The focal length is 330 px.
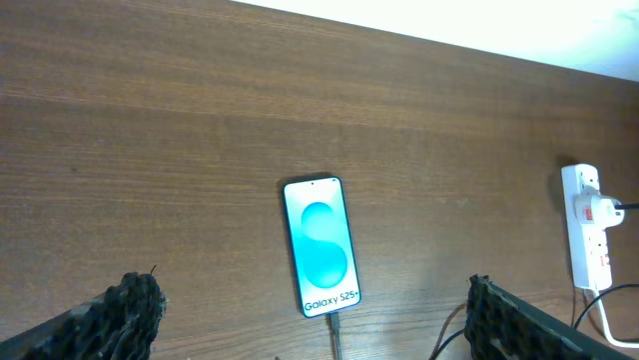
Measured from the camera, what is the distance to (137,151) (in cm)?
34.4

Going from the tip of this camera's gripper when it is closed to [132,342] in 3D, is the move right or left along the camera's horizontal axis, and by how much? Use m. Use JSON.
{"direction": "left", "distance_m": 0.048}

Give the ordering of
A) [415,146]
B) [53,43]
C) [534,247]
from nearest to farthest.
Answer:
[53,43] → [415,146] → [534,247]

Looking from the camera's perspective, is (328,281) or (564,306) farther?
(564,306)

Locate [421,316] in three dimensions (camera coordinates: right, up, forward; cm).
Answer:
(13.6, -18.2, 43.3)

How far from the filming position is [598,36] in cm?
50.8

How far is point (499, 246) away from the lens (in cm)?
49.6

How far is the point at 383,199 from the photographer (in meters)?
0.44

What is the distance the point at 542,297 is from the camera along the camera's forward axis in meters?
0.51

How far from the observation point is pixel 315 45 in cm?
43.6

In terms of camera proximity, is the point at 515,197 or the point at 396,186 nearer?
the point at 396,186

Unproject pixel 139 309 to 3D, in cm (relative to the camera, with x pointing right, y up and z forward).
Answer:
(-4.8, -3.4, 8.5)

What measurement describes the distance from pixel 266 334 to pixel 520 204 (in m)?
0.44

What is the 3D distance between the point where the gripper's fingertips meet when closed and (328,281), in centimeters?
30.4

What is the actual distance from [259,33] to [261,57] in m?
0.03

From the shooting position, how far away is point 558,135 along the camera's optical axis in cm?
58.0

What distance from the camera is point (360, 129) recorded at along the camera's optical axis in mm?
442

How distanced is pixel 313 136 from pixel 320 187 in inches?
2.66

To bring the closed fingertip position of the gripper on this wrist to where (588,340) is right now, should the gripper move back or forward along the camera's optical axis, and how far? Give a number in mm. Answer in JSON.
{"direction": "back", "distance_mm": 34}

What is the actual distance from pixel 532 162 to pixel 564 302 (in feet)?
0.77

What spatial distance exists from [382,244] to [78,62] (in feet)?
1.33

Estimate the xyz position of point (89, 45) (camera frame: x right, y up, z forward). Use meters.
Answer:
(-0.247, 0.144, 0.343)

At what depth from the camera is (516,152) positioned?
21.12 inches

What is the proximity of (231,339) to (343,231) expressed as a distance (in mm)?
175

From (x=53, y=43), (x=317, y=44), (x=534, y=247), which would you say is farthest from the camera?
(x=534, y=247)

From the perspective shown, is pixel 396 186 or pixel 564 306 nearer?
pixel 396 186

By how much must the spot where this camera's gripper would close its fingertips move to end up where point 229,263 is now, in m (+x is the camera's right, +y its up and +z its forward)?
(-0.100, -0.058, 0.265)
